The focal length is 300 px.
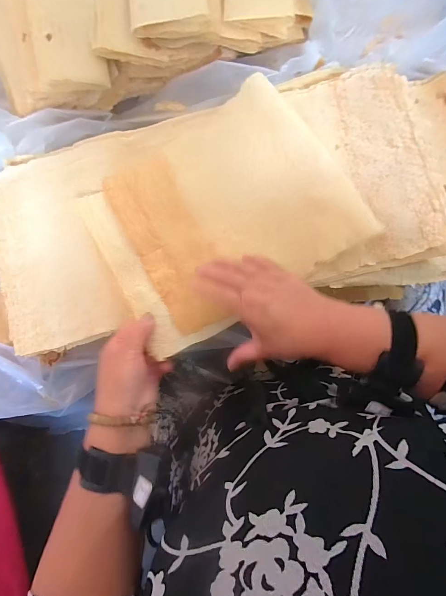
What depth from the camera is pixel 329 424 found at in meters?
0.286

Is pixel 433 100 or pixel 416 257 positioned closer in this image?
pixel 416 257

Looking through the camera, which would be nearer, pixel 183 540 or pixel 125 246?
pixel 183 540

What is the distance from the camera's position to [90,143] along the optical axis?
0.457 metres

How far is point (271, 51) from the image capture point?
1.750 feet

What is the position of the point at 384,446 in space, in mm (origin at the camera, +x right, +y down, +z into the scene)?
(118, 109, 220)

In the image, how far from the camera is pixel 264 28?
19.93 inches

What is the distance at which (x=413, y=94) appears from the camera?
48.7 centimetres

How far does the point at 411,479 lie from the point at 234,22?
2.150 feet

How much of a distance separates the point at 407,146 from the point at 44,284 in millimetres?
561

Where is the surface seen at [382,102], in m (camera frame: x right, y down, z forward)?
(0.222, -0.272, 0.417)

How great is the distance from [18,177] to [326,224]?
0.467 m

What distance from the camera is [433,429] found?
231 millimetres

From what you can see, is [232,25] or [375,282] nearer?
[375,282]

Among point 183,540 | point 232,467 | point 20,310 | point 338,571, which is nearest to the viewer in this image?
point 338,571

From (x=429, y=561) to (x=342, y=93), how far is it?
502 millimetres

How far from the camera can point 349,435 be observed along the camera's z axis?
261mm

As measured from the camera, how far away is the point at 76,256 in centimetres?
42.8

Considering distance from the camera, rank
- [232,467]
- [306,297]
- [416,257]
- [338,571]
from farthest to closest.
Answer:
[416,257], [306,297], [232,467], [338,571]

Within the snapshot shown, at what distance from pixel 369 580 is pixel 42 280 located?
1.606 ft

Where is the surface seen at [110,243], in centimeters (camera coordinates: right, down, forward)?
(-15.9, -7.7, 42.1)

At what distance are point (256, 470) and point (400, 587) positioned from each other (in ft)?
0.414

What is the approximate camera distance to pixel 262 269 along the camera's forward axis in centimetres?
35.1
